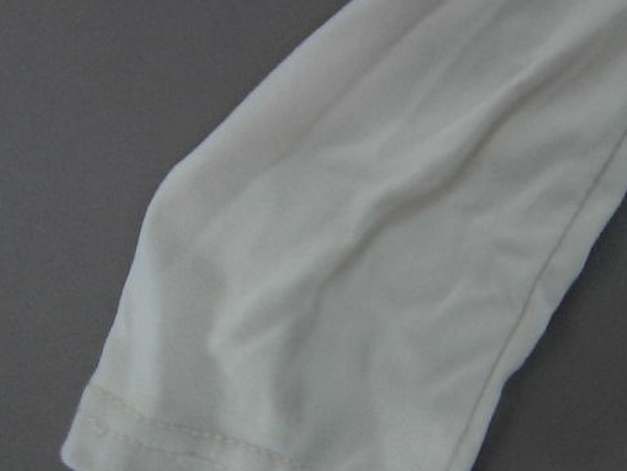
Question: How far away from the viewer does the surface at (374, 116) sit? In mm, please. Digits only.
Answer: 158

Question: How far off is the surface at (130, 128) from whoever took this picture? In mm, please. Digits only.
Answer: 173

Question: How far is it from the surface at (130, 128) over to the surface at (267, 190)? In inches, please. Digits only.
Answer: 1.8

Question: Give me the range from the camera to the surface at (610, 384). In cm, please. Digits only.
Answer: 15.5

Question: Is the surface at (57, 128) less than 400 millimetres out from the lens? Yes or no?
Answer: yes

